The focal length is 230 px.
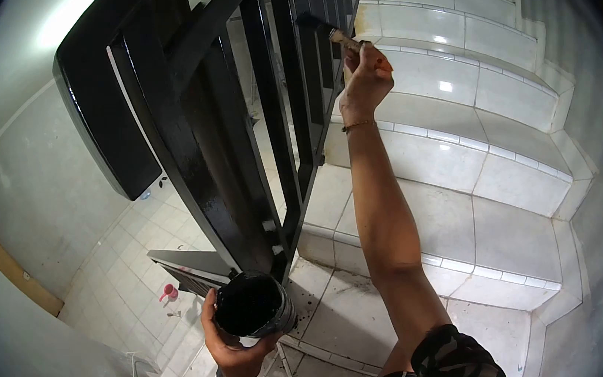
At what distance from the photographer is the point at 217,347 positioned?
0.712 feet

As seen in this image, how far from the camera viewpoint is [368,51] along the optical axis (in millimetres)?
275

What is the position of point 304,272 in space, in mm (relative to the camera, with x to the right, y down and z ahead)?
(10, 278, 722)

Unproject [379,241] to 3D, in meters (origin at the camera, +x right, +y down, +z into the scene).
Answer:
(0.102, 0.068, 0.283)

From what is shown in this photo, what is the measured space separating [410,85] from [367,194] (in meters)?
0.700

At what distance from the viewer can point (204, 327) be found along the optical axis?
229 mm

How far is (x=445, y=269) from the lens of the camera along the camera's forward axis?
1.569 ft

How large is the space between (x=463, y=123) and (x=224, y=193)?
0.717 meters

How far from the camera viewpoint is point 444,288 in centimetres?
54.1

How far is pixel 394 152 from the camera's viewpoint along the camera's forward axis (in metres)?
0.667

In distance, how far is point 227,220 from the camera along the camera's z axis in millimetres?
404

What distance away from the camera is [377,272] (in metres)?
0.282

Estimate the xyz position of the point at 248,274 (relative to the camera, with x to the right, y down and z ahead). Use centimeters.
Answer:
(-6.7, 10.9, 27.0)

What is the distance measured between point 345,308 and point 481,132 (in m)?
0.683

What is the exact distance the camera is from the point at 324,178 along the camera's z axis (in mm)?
779
